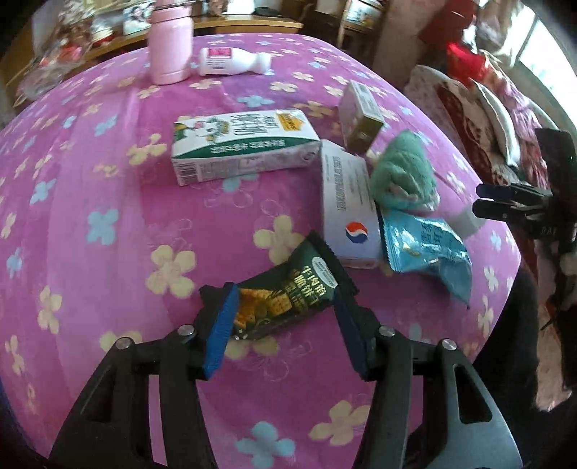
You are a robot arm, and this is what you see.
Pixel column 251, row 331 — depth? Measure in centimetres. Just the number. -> 12.0
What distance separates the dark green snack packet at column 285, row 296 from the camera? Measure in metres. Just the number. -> 0.126
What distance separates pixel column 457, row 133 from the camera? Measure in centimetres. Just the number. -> 64.1
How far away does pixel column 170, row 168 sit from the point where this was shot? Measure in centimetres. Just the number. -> 17.5
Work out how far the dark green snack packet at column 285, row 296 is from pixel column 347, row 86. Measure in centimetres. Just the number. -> 27.2
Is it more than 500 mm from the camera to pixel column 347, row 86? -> No
